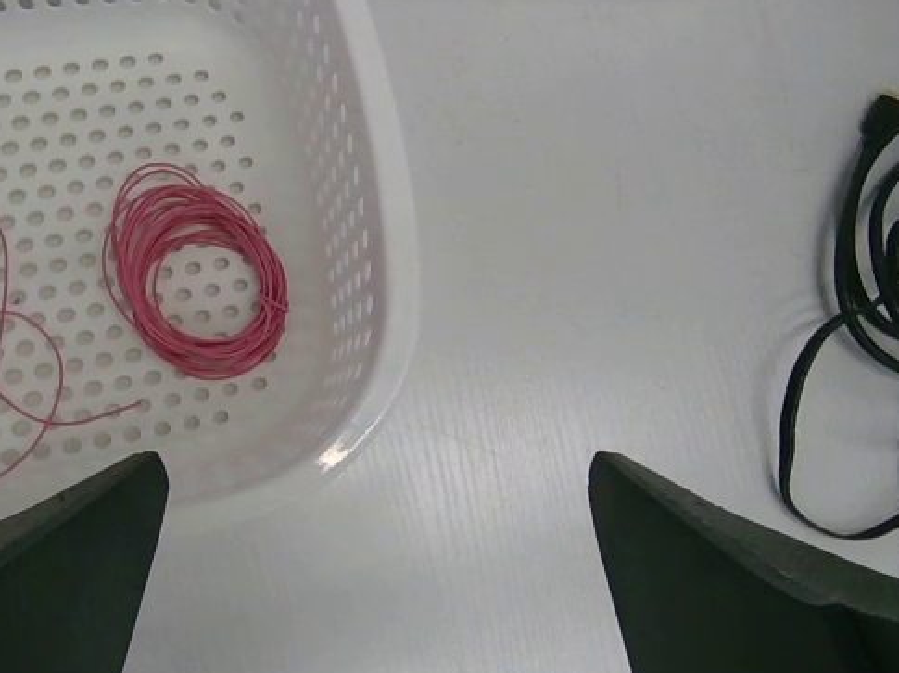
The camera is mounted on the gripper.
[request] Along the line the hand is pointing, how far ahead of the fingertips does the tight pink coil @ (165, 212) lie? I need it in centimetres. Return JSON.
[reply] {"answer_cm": 16.2}
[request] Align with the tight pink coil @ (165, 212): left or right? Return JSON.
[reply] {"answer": "left"}
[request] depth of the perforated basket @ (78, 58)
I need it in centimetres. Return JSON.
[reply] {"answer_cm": 31.0}
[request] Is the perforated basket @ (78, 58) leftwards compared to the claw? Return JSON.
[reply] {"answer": true}
